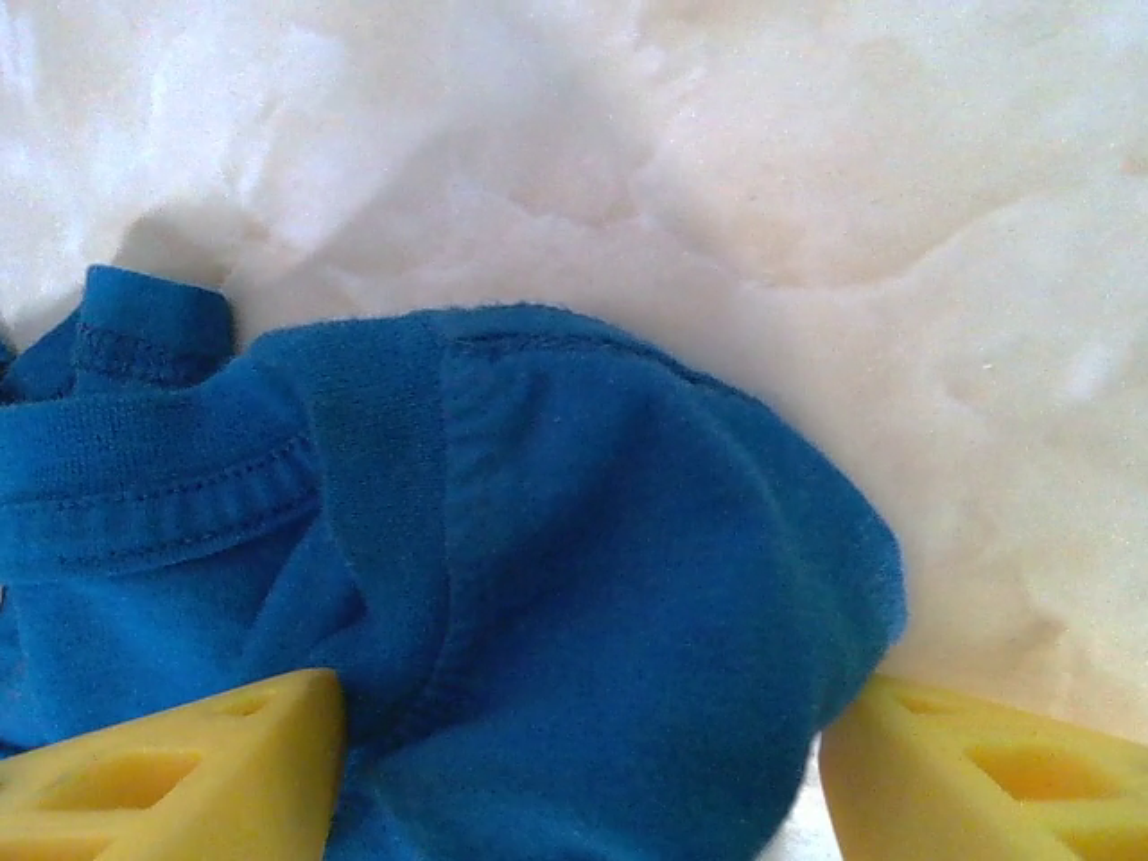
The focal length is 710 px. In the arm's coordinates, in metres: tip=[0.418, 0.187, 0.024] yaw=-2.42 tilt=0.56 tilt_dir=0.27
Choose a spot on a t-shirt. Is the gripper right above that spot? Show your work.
T-shirt: pixel (592, 574)
Spot straight below the gripper: (579, 704)
Gap right in the picture ≈ 0.006 m
Gap up in the picture ≈ 0.024 m
Picture right, in the arm's axes = (cos(yaw), sin(yaw)) = (cos(-2.42), sin(-2.42)) = (-0.751, -0.661)
Picture up, in the arm's axes = (-sin(yaw), cos(yaw)) = (0.661, -0.751)
Move = gap right × picture right + gap up × picture up = 0.006 × (-0.751, -0.661) + 0.024 × (0.661, -0.751) = (0.011, -0.022) m
Goal = tip + move = (0.418, 0.187) + (0.011, -0.022) = (0.429, 0.165) m
Length of the move = √(0.011² + (-0.022)²) = 0.025 m
Lined up (within 0.02 m)? 0.025 ≥ 0.02, so no
